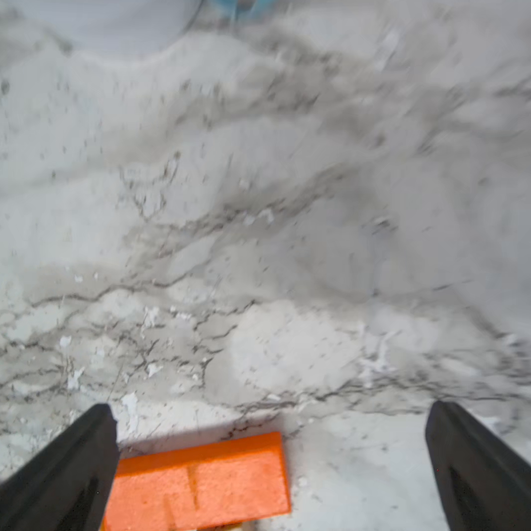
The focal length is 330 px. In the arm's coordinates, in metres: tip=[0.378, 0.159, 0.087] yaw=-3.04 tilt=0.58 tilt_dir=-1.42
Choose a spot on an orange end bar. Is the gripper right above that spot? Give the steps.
Orange end bar: pixel (198, 481)
Where the gripper would land: (271, 359)
Error right in the picture ≈ -0.034 m
Error up in the picture ≈ -0.050 m
Picture right, in the arm's axes = (cos(yaw), sin(yaw)) = (cos(-3.04), sin(-3.04)) = (-0.995, -0.101)
Picture up, in the arm's axes = (-sin(yaw), cos(yaw)) = (0.101, -0.995)
Move = error right × picture right + error up × picture up = -0.034 × (-0.995, -0.101) + (-0.050) × (0.101, -0.995) = (0.029, 0.053) m
Target = tip + move = (0.378, 0.159) + (0.029, 0.053) = (0.407, 0.212) m
Distance to move = √(0.029² + 0.053²) = 0.060 m
Lined up (within 0.02 m)? 0.060 ≥ 0.02, so no
